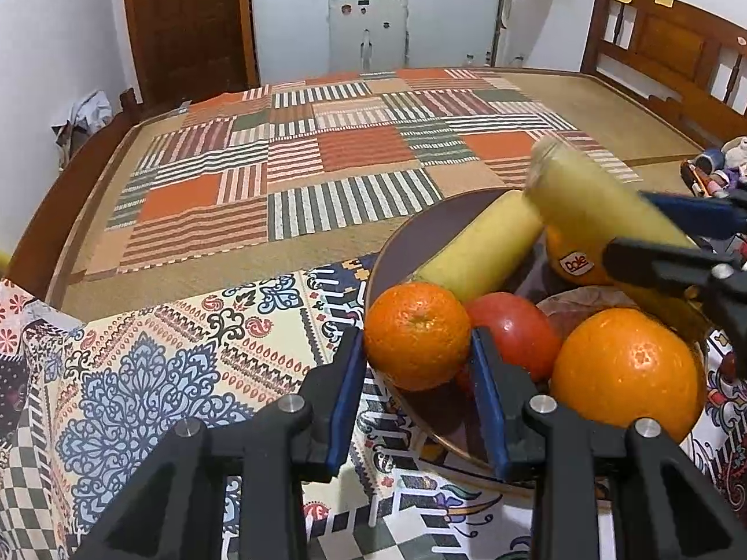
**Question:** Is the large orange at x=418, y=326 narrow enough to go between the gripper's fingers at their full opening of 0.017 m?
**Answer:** nope

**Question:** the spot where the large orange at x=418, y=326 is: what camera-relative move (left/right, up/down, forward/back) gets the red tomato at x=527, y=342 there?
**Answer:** 0.04 m left; 0.01 m up; 0.02 m back

